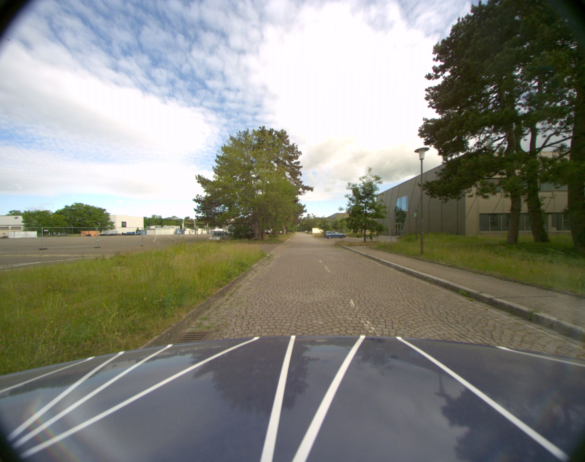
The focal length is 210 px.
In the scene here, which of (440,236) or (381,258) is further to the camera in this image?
(440,236)

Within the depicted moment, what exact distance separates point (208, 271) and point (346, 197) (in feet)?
63.1

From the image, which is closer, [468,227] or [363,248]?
[363,248]

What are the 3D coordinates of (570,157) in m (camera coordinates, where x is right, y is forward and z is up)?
(12.74, 9.46, 3.47)

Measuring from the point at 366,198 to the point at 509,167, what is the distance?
12095 mm

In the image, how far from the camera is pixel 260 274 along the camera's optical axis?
27.9 ft

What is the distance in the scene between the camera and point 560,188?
8.33m

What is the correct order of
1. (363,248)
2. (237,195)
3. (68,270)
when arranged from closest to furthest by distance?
(68,270), (363,248), (237,195)

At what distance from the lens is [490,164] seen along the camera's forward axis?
9.76m

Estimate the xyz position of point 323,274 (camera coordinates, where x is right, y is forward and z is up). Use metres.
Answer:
(1.11, 7.64, -1.54)

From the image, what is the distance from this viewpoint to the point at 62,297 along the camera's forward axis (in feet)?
13.8

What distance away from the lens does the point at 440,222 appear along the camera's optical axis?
91.4ft

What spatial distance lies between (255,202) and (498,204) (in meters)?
27.5

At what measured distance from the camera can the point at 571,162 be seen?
30.3 feet

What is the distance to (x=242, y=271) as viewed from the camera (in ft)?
26.3

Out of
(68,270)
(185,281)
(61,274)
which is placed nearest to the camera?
(185,281)

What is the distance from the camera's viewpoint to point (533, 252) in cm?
1087

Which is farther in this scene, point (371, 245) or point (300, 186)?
point (300, 186)

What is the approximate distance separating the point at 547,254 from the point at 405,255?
5.94 m

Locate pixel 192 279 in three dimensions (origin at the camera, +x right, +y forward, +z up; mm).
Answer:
(-2802, 5676, -1283)

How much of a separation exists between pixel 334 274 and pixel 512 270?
535 centimetres

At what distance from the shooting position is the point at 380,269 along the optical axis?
9111mm

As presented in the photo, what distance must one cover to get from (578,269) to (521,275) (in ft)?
11.2
